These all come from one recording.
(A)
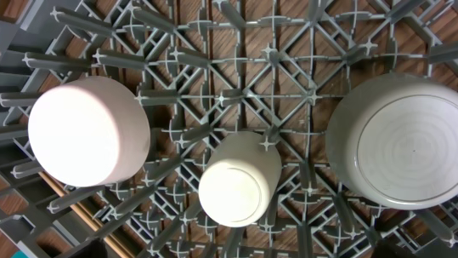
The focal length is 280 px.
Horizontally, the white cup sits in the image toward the left.
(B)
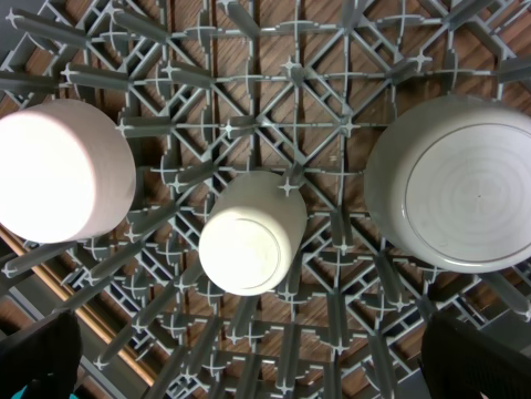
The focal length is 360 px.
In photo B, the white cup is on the left.
